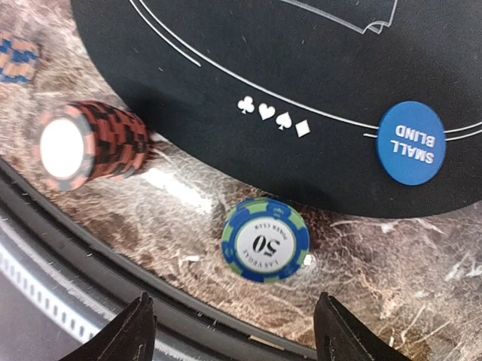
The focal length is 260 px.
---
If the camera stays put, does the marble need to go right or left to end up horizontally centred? Left
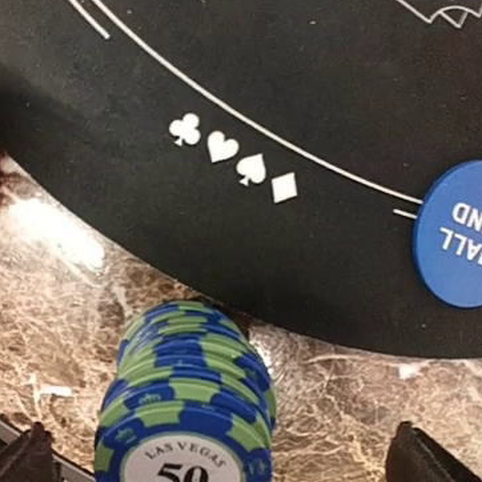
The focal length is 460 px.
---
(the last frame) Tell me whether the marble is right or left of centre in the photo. Left
